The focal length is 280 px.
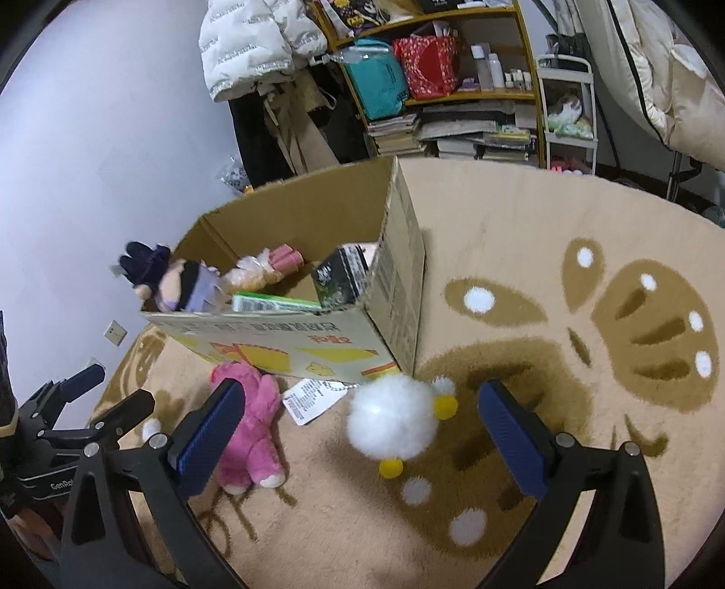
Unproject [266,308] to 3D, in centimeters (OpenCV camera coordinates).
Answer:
(-6.5, 0.5, 18.4)

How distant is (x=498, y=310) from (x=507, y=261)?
0.192ft

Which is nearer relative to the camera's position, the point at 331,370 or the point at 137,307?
the point at 331,370

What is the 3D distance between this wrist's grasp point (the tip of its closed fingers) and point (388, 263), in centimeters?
6.2

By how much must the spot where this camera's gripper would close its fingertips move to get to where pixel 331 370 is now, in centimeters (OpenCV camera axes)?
(-2.3, 1.4, 6.9)

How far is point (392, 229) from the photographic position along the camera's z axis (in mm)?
161

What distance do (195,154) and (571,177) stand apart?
1336mm

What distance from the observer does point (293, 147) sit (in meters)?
1.030

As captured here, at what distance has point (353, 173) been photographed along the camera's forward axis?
21.6 cm

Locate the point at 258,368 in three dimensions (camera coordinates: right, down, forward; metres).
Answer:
(-0.097, 0.063, 0.245)

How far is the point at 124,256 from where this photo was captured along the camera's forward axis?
6.57 inches

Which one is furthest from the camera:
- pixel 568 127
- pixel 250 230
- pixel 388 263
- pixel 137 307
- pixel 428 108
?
pixel 137 307

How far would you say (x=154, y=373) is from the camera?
0.325 metres

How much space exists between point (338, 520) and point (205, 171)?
1347mm

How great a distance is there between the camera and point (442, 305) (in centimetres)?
23.8

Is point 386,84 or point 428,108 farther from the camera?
point 428,108

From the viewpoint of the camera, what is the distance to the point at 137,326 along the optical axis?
94.7 cm

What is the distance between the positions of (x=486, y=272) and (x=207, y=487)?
33.7cm

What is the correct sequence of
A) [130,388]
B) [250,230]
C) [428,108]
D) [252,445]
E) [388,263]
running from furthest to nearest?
[428,108], [130,388], [250,230], [252,445], [388,263]

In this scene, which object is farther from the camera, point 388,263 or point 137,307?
point 137,307

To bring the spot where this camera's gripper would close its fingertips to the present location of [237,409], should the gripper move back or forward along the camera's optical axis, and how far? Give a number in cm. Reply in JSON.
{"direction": "back", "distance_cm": 3.1}

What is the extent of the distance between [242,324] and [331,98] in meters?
1.201

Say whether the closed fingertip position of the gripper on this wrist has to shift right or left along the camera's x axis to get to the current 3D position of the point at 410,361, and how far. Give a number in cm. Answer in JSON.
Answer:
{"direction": "right", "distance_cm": 3.5}

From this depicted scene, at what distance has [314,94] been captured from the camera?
0.909 meters

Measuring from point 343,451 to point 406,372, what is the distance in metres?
0.077

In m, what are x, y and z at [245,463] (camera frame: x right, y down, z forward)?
(-0.090, 0.126, 0.177)

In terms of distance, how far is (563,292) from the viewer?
197 mm
